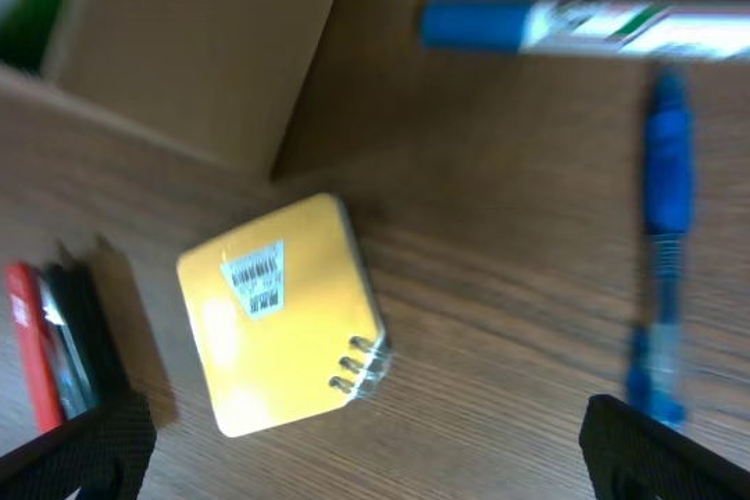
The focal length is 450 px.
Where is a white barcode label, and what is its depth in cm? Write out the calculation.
Location: (252, 271)
Edges: (251, 253), (273, 312)
Apparent span = sqrt((273 - 251)^2 + (312 - 253)^2) = 63 px
Physical span: about 2.6 cm
Depth = focal length * physical span / apparent span = 450 * 2.6 / 63 = 18.6 cm
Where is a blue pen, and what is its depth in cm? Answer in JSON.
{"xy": [668, 175], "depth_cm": 14.7}
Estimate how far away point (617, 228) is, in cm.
16.0
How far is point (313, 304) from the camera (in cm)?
17.4
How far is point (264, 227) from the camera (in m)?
0.18
